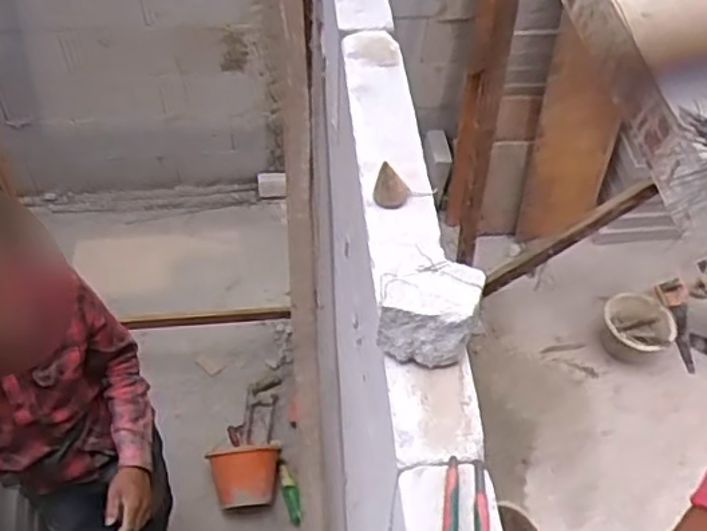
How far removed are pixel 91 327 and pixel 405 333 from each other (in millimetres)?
1008

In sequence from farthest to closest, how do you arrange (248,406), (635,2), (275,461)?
(248,406) > (275,461) > (635,2)

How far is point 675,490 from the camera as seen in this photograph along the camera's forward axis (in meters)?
2.46

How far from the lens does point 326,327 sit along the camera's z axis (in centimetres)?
177.1

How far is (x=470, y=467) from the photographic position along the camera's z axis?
596 mm

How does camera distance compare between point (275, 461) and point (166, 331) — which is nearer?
point (275, 461)

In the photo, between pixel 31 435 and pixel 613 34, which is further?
pixel 31 435

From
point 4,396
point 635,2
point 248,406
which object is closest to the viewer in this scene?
point 635,2

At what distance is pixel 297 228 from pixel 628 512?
5.501 ft

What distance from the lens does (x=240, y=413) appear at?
262.7 centimetres

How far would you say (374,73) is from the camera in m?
0.92

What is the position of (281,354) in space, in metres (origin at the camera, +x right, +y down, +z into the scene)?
(-0.266, 0.330, 2.800)

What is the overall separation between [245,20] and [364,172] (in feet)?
6.96

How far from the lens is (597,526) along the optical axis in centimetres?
238.6

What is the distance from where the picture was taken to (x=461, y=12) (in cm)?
279.0

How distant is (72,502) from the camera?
5.765 ft

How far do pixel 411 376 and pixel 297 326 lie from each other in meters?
0.72

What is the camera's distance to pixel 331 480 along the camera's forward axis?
1458 millimetres

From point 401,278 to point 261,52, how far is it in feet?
7.74

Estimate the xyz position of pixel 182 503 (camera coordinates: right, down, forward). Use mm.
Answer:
(-541, 754, 2394)

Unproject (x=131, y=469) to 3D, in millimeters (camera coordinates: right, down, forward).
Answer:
(-429, 395, 1461)

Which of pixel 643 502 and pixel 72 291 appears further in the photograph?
pixel 643 502

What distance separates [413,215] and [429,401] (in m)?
0.21
